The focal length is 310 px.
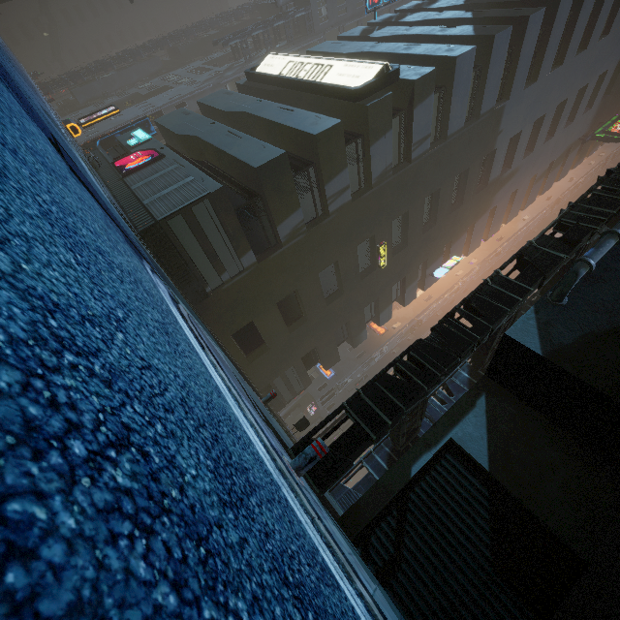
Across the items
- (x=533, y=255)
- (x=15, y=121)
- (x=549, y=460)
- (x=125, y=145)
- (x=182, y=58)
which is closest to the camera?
(x=15, y=121)

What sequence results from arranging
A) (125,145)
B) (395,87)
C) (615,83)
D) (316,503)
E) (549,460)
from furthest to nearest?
(615,83), (125,145), (395,87), (549,460), (316,503)

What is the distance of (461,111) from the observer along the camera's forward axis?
1764 cm

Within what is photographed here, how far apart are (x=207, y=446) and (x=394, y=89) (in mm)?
18876

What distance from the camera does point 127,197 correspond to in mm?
12766

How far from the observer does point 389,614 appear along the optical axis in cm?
330

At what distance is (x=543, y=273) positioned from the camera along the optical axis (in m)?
7.53

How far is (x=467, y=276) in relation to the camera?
4238cm

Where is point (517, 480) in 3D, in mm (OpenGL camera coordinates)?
(3454, -2826, -5152)

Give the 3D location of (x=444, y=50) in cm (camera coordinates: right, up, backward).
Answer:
(695, 1343, -1606)

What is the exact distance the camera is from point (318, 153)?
44.2 ft

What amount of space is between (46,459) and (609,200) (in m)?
12.3

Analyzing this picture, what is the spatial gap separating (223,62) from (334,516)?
52.7m

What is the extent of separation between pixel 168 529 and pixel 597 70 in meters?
38.9

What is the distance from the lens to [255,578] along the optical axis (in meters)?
1.06

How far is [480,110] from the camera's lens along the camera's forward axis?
734 inches

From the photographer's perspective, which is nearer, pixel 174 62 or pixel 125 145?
pixel 125 145

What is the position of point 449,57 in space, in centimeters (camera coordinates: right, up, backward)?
(700, 1261, -1549)

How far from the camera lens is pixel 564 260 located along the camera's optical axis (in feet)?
25.3

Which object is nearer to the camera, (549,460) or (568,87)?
(549,460)

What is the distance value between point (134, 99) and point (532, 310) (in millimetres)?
48682

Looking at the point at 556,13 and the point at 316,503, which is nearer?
the point at 316,503

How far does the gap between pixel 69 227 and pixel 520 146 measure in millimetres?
30889
